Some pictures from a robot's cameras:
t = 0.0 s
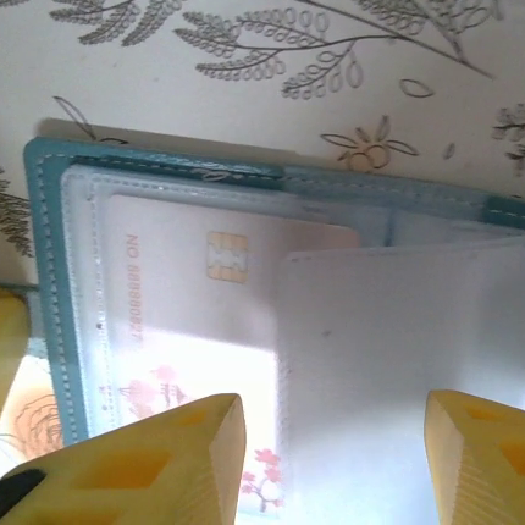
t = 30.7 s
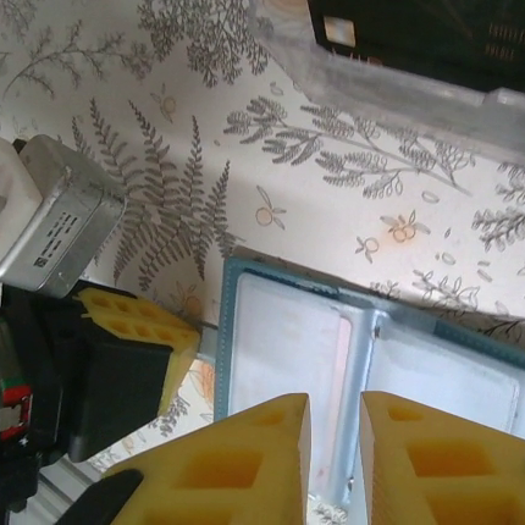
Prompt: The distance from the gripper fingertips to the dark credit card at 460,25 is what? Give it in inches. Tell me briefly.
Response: 4.0 in away.

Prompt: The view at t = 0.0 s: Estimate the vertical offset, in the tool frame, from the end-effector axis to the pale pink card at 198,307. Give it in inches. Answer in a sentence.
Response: That's 0.3 in up, gripper frame.

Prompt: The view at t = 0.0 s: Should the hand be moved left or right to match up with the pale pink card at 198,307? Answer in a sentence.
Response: That's left.

